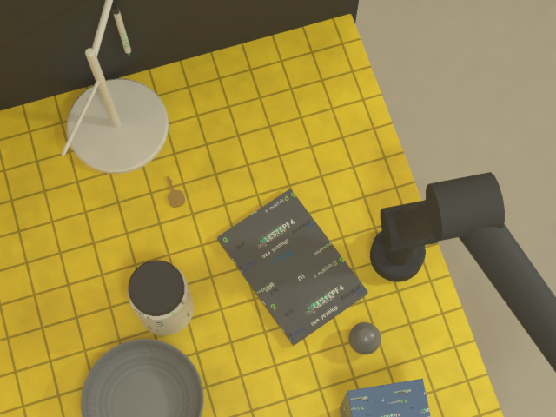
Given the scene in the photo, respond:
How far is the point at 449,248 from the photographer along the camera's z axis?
2412mm

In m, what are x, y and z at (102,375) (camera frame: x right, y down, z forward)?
(-0.246, 0.235, 1.404)

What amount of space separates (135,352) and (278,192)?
1.051 ft

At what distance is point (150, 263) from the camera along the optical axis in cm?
133.9

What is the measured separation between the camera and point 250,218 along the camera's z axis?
4.871ft

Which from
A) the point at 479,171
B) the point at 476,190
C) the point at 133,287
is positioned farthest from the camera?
the point at 479,171

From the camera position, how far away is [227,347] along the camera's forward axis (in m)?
1.44

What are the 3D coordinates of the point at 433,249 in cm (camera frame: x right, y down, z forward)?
(23.0, 6.1, 148.4)

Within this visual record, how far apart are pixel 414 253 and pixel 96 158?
498mm

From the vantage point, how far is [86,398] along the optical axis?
138.3cm

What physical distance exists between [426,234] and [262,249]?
357 mm

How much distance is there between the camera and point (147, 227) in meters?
1.49

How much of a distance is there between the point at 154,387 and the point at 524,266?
60.9 centimetres

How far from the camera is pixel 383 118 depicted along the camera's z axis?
155.1cm

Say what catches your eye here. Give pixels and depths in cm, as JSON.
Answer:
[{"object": "ball", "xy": [365, 338], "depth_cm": 139.5}, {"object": "pen", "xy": [121, 29], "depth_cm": 141.6}]

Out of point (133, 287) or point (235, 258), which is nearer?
point (133, 287)

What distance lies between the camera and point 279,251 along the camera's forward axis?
1.47m

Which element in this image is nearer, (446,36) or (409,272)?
(409,272)
